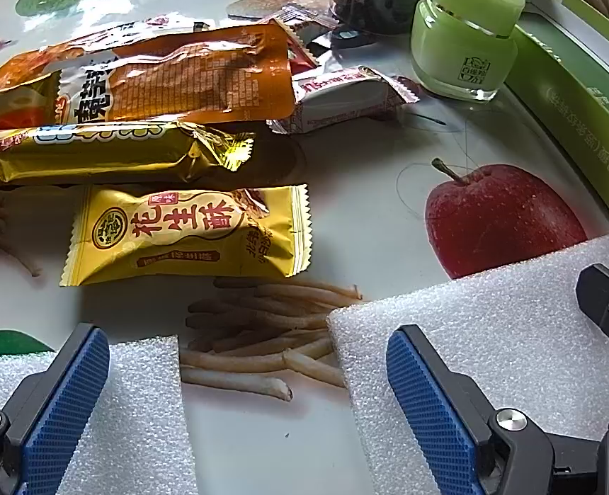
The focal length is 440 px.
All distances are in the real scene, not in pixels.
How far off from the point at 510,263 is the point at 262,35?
14.1 cm

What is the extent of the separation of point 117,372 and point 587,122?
0.225 m

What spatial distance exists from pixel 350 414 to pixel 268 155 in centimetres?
10.6

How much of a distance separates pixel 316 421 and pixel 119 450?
5.6cm

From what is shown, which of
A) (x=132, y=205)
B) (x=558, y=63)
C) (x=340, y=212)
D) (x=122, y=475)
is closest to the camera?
(x=122, y=475)

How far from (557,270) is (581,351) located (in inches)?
1.33

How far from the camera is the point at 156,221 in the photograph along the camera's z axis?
12.8 centimetres

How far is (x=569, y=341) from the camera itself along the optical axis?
0.133m

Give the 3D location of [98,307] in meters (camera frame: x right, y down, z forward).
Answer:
(-0.066, 0.020, 0.129)

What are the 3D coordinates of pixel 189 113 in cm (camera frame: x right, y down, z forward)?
(-4.5, -5.3, 16.1)

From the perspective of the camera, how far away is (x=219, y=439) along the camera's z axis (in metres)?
0.112

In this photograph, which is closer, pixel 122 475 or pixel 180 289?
pixel 122 475

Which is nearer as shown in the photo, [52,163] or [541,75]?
[52,163]

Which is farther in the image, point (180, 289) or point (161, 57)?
point (161, 57)

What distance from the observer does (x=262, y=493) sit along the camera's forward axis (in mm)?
105

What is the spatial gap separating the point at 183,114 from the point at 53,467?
13.5 centimetres

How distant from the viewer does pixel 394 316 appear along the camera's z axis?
5.29 inches

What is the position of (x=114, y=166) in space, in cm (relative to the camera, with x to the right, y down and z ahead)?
(-6.7, -2.9, 14.2)

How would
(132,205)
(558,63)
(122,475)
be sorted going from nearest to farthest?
(122,475) < (132,205) < (558,63)

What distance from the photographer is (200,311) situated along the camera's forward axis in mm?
134

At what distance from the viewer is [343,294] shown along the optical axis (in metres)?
0.143

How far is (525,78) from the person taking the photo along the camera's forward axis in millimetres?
210

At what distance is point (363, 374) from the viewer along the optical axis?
4.89 inches
